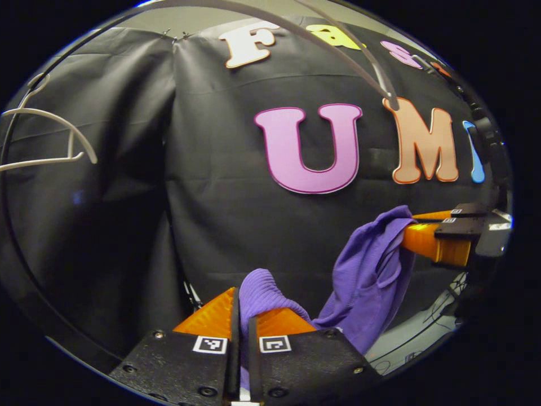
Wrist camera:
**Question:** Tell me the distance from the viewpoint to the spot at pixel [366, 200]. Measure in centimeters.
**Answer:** 44.6 centimeters

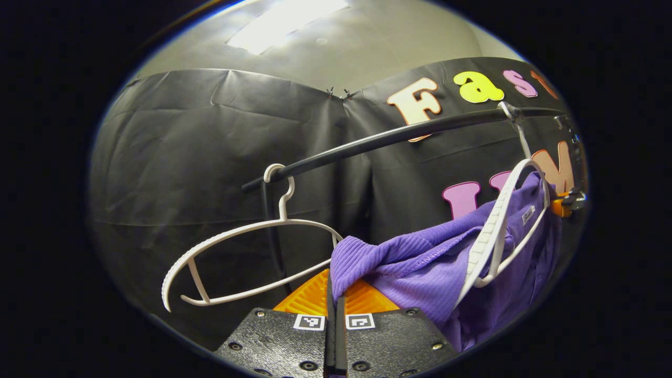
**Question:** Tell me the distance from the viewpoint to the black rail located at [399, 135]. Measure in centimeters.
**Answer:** 16.0 centimeters

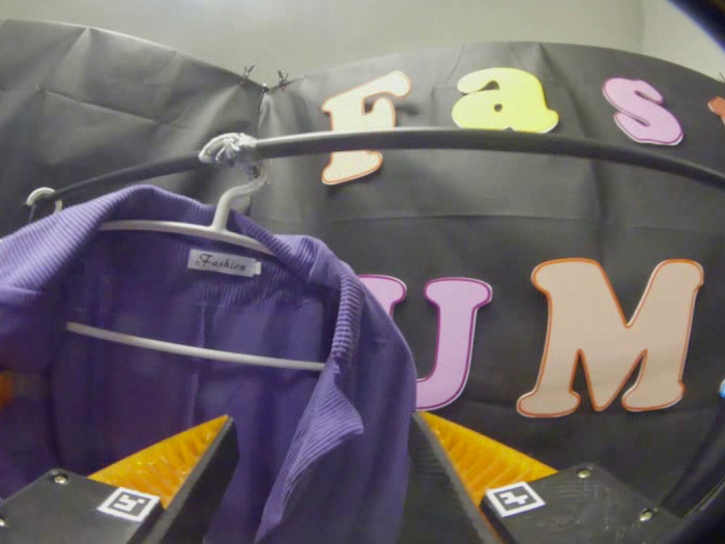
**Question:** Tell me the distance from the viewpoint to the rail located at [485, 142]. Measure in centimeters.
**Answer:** 20.9 centimeters

